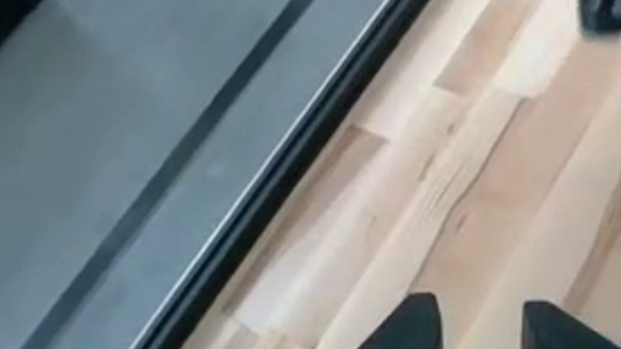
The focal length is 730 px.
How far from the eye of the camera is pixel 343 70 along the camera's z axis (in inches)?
23.50

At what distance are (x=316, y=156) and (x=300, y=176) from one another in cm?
2.0

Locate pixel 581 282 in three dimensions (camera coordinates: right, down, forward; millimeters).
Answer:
(165, 66, 424)

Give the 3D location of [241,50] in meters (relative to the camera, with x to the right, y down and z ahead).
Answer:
(-0.185, -0.349, 2.133)

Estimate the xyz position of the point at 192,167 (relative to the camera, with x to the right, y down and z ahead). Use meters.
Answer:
(-0.297, -0.016, 1.961)

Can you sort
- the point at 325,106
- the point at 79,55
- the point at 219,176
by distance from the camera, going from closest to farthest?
the point at 325,106, the point at 219,176, the point at 79,55

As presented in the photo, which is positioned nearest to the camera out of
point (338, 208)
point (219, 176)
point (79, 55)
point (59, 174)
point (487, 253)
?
point (487, 253)

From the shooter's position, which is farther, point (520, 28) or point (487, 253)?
point (520, 28)

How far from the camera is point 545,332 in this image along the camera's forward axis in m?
0.089

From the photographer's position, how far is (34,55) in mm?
2600

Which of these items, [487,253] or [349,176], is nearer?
[487,253]

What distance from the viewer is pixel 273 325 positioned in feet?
1.687

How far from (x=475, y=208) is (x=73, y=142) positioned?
193.4 cm

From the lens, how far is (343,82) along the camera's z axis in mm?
589

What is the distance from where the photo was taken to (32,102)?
2.457 metres

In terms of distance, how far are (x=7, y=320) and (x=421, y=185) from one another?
1.712 m

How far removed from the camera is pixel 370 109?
57.8 cm

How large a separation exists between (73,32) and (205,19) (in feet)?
1.793

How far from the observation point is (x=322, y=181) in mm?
562

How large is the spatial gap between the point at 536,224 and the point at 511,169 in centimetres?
4.8

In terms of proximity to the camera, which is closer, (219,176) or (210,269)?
(210,269)

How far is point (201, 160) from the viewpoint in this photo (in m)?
1.955

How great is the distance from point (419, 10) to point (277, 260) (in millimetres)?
240
